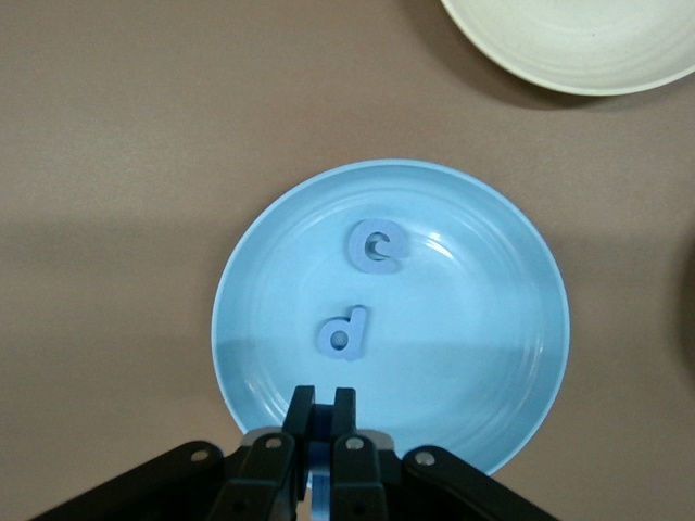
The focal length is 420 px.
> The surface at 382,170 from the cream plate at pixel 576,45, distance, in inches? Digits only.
5.1
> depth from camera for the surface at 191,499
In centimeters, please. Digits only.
10.5
